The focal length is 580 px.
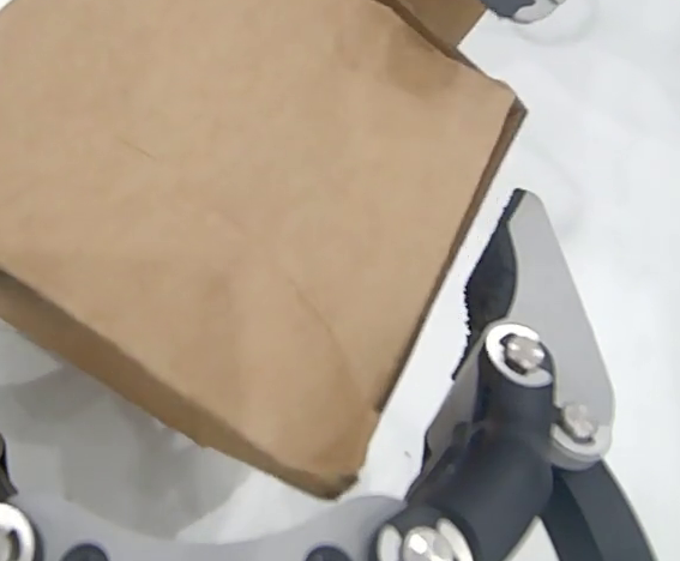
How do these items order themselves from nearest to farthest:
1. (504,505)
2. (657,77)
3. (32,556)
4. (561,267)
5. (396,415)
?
1. (32,556)
2. (504,505)
3. (561,267)
4. (396,415)
5. (657,77)

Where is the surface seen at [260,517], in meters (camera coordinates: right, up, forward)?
(-0.020, -0.060, 0.157)

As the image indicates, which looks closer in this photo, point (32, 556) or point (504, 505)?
point (32, 556)

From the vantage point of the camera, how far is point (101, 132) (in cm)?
8.8

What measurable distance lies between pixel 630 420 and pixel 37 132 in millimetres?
213

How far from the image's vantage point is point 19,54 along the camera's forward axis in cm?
8.5

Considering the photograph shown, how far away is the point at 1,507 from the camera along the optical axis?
61mm

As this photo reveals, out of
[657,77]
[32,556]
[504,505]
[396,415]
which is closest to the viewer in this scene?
[32,556]

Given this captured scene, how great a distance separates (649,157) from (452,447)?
0.233 meters

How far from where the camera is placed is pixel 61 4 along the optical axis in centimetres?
9.0

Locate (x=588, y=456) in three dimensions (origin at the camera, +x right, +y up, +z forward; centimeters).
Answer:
(3.4, -2.4, 9.3)

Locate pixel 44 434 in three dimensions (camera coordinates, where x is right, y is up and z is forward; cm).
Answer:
(-7.0, -3.8, 13.5)

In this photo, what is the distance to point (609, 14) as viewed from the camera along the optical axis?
0.291m

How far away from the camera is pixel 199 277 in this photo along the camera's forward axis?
0.090 meters

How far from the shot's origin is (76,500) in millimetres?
136

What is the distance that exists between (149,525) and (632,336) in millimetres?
181

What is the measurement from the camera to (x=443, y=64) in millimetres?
121

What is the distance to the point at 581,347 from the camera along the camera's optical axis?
0.102 meters

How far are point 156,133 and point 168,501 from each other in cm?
9.6

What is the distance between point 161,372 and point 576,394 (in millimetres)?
61

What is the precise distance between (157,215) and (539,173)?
7.28 inches

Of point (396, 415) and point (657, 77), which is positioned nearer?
point (396, 415)
